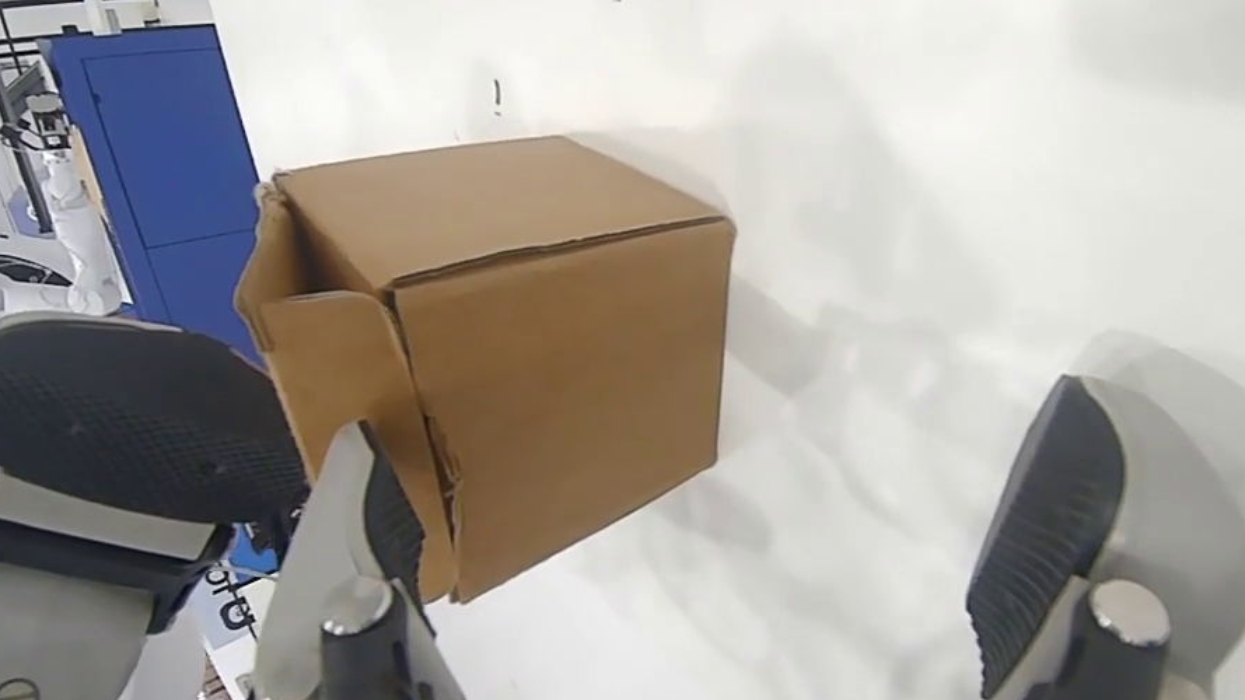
Before I do anything, I need to know how wide the box is. Measure in cm.
Answer: 10.1 cm
what depth is the box at
Measure in cm.
Answer: 13.1 cm
